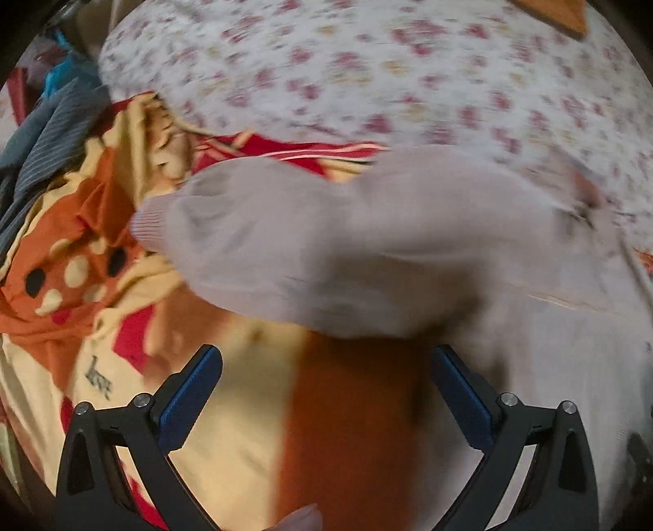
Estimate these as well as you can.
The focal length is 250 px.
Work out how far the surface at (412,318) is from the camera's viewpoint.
12.5 centimeters
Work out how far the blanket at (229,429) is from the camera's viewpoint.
11.3 centimeters
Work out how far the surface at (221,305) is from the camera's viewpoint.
14.4 centimeters
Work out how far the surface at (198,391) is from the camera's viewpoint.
8.2 centimeters
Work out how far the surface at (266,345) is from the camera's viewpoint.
14.5 centimeters
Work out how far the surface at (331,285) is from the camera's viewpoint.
14.8 centimeters
